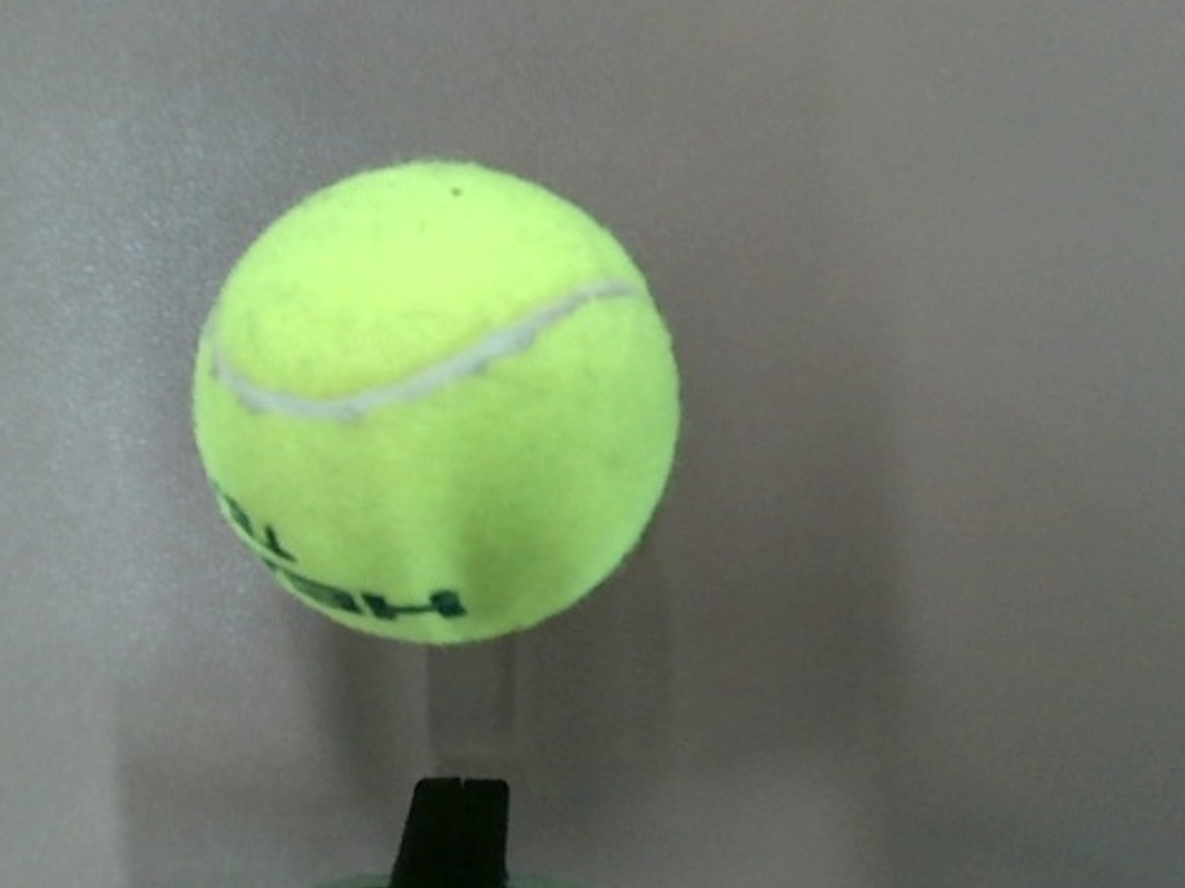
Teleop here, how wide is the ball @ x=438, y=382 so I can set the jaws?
5.9cm
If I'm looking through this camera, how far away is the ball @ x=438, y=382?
10.4cm
